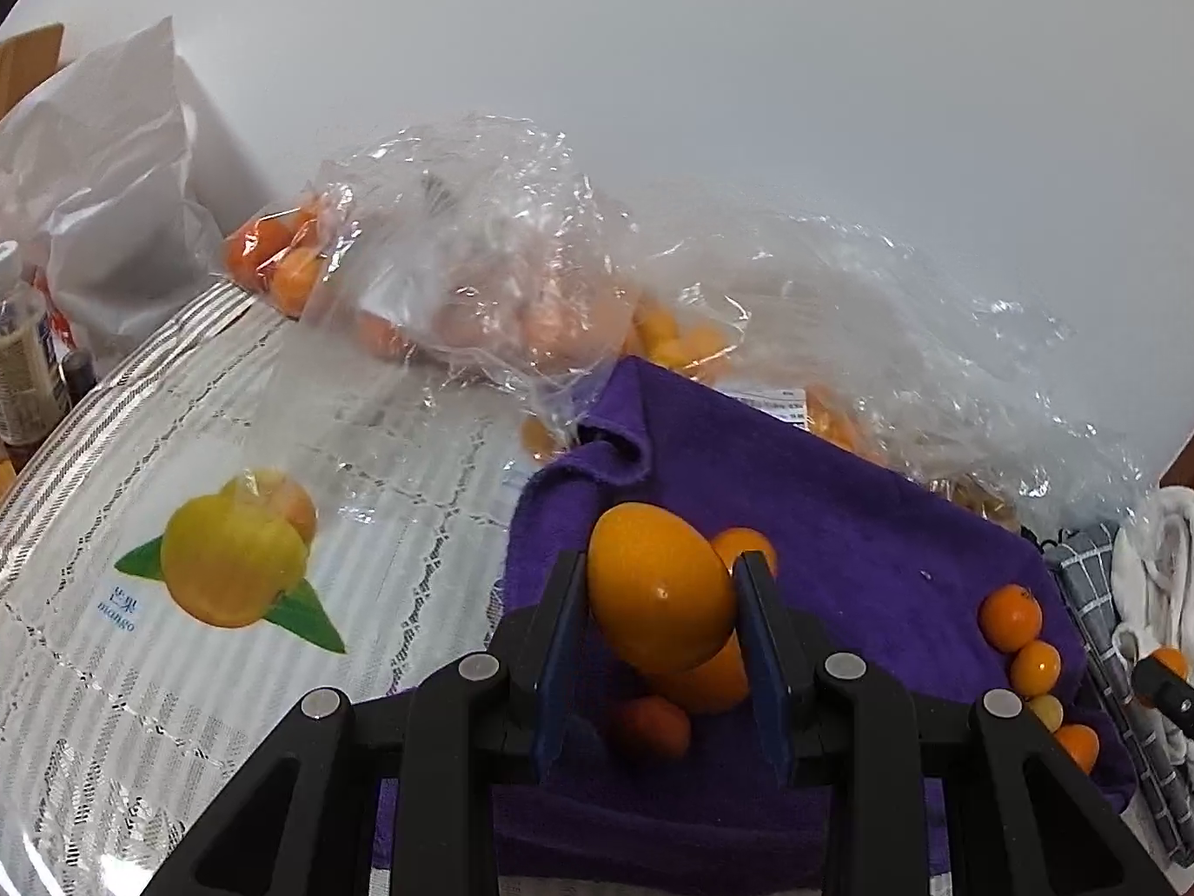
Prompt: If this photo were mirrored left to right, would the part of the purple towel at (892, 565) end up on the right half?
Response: No

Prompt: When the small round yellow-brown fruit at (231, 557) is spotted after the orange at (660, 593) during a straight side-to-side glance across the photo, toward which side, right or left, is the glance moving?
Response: Left

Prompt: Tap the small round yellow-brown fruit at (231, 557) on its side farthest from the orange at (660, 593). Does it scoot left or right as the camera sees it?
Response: Right

